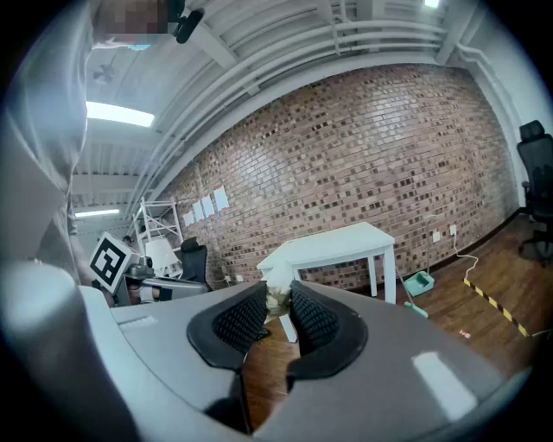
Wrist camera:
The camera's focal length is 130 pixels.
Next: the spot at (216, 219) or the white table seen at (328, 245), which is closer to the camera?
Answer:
The white table seen at (328, 245)
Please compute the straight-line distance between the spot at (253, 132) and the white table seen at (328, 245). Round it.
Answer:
1.5 m
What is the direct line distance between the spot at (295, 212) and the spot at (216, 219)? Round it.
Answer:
1.1 m
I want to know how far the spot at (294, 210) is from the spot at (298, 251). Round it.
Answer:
0.5 m
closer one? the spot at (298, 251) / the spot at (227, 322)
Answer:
The spot at (227, 322)
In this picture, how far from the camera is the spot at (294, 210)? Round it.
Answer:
1.3 m
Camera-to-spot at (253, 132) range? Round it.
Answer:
1.4 m
